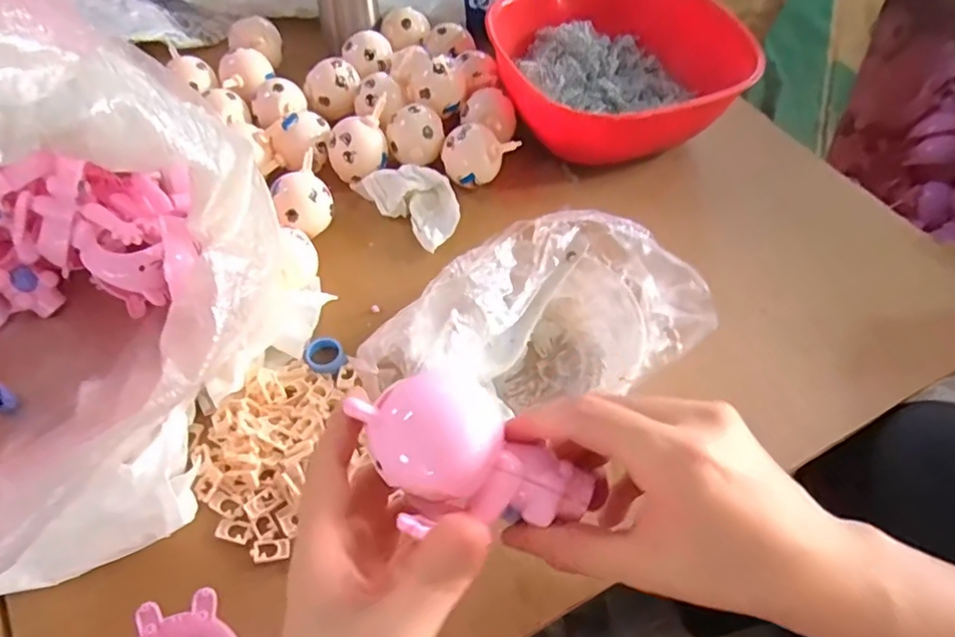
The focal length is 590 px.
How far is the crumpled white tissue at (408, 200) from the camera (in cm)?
48.5
